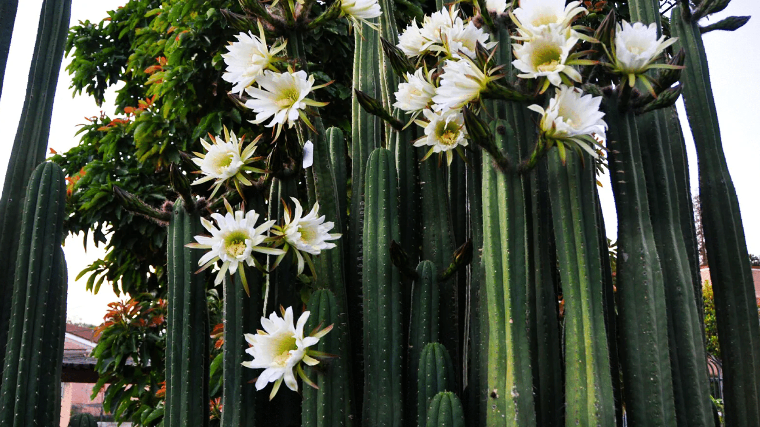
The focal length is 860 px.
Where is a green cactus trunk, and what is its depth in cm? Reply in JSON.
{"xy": [638, 283], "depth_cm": 170.0}
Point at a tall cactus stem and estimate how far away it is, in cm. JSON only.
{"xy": [186, 326], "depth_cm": 193.6}
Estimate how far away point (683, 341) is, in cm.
176.5
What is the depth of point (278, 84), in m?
1.84
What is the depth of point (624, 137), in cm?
177.0
